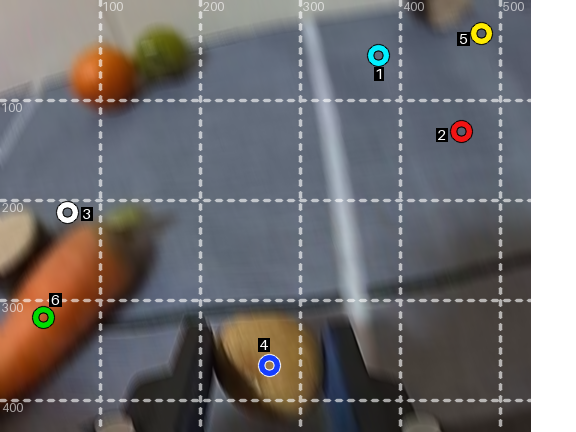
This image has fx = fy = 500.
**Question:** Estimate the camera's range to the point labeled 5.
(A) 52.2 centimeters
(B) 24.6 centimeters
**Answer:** B

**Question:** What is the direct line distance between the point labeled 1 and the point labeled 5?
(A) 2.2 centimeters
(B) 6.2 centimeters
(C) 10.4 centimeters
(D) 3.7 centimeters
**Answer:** B

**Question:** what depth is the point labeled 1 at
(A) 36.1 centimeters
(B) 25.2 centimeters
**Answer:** B

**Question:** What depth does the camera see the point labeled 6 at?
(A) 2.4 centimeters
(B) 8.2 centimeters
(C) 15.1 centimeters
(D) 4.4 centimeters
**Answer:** C

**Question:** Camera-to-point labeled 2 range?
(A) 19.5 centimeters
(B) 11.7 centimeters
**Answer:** A

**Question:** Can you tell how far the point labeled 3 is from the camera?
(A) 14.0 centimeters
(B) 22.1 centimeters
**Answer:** B

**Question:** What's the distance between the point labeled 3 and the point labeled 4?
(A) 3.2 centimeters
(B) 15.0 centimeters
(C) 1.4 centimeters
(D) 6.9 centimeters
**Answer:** B

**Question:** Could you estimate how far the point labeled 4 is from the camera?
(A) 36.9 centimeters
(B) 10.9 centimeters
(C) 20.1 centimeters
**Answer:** B

